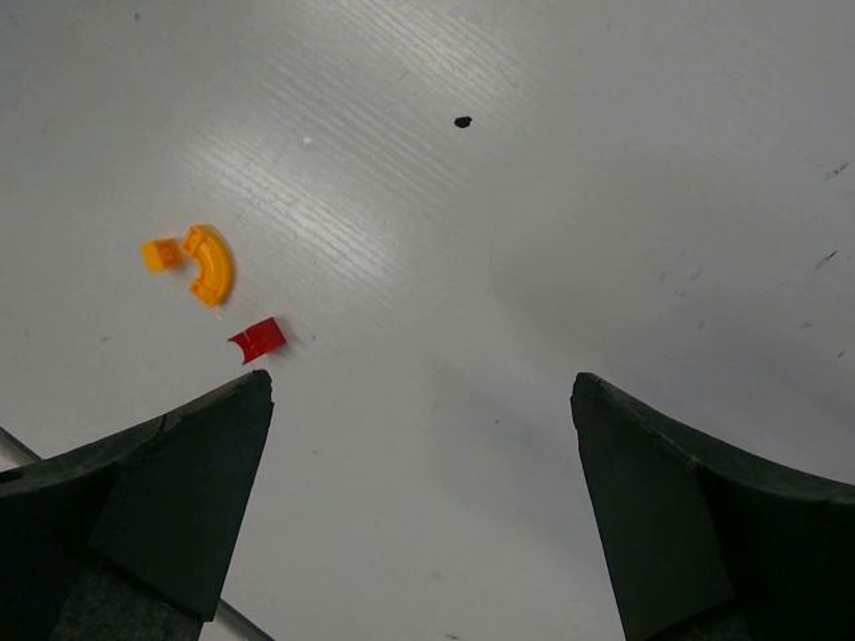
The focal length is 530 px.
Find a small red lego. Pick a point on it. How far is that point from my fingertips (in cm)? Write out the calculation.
Where the fingertips would meet: at (419, 382), depth: about 14.9 cm
Small red lego: at (259, 339), depth: about 27.2 cm
Forward = object depth - fingertip depth = 27.2 - 14.9 = 12.3 cm
Right of the fingertips: about -8.7 cm
Down from the fingertips: about -0.7 cm
Total distance = sqrt(forward^2 + right^2 + down^2) = sqrt(12.3^2 + (-8.7)^2 + (-0.7)^2) = 15.1 cm
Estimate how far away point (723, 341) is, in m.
0.24
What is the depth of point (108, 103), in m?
0.28
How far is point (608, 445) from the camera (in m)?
0.12
